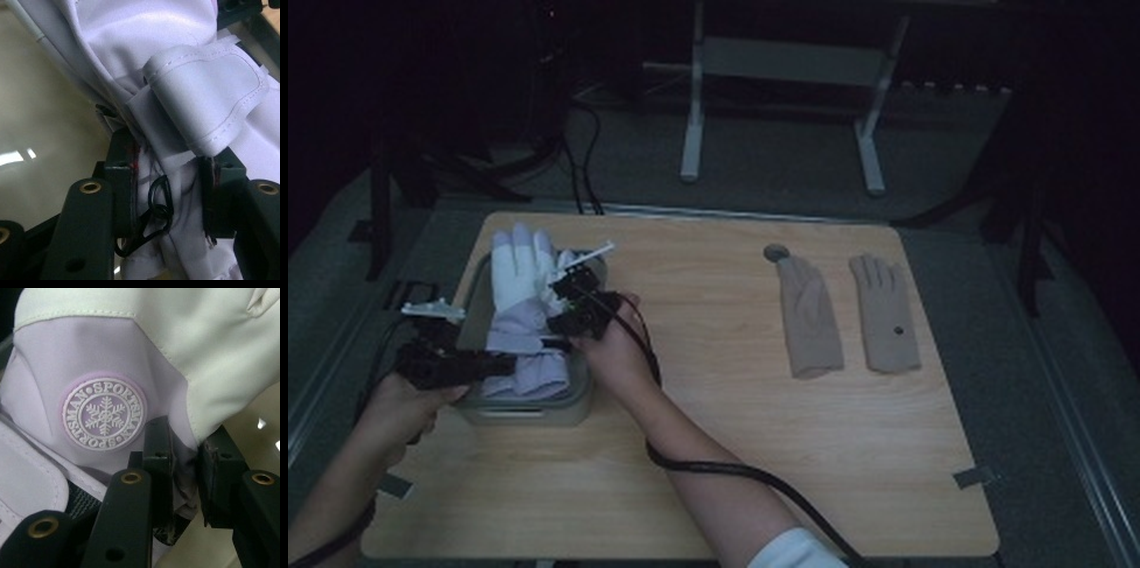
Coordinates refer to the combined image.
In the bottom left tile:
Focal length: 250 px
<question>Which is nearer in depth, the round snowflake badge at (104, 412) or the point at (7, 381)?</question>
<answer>the round snowflake badge at (104, 412)</answer>
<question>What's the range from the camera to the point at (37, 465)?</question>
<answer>about 10.2 centimeters</answer>
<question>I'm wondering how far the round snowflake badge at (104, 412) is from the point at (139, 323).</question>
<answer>about 3.0 centimeters</answer>
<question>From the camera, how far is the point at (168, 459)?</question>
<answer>about 7.3 centimeters</answer>
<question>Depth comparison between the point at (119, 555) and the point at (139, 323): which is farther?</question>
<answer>the point at (139, 323)</answer>
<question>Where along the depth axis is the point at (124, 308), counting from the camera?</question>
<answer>about 7.6 centimeters</answer>
